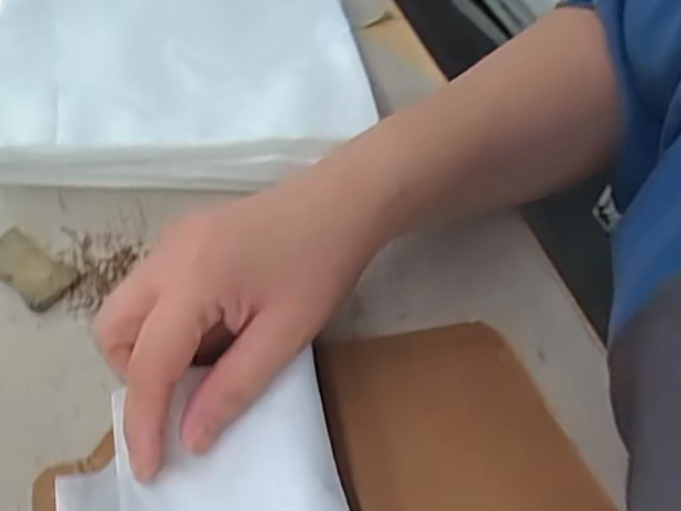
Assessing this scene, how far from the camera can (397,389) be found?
1.125ft

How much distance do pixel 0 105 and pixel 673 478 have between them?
331 millimetres

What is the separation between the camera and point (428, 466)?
32.9 cm

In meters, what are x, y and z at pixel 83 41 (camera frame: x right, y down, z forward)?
(-0.147, -0.123, 0.414)

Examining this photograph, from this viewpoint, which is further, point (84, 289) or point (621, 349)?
point (84, 289)

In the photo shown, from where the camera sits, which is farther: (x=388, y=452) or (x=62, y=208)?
(x=62, y=208)

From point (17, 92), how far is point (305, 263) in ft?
0.650

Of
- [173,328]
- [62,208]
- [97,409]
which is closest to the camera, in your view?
[173,328]

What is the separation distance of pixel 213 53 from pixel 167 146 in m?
0.080

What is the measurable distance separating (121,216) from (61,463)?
14.1 centimetres

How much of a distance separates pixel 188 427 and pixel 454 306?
151mm

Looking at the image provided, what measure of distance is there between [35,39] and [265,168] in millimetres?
157

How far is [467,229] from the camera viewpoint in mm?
402

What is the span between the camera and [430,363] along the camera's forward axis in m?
0.352

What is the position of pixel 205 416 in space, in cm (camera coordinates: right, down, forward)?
(-5.2, 6.2, 28.4)

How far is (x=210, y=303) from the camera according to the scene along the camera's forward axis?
0.273 m

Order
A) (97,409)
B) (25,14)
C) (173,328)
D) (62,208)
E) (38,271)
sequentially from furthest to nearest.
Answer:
(25,14)
(62,208)
(38,271)
(97,409)
(173,328)

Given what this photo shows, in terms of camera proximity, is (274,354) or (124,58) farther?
(124,58)

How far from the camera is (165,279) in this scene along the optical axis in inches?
11.15

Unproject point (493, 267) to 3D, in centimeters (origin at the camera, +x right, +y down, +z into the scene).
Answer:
(7.3, 0.6, 39.3)

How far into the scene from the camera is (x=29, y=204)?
1.219ft

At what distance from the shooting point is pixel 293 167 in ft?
1.290

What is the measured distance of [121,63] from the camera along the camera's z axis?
15.79 inches
